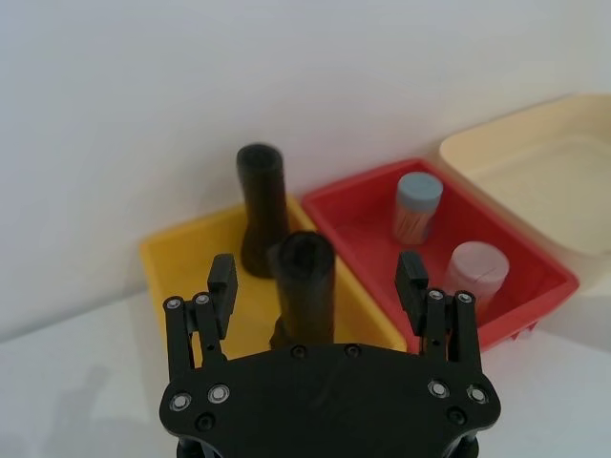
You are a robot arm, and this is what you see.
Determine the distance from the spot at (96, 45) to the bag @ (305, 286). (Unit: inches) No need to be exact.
9 in.
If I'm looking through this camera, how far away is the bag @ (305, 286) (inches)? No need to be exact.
10 in.
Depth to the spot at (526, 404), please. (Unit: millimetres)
357 mm.
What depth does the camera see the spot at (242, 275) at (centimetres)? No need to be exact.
46 cm.
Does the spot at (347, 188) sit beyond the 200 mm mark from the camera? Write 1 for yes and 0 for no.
1
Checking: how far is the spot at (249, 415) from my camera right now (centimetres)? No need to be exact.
10 cm.
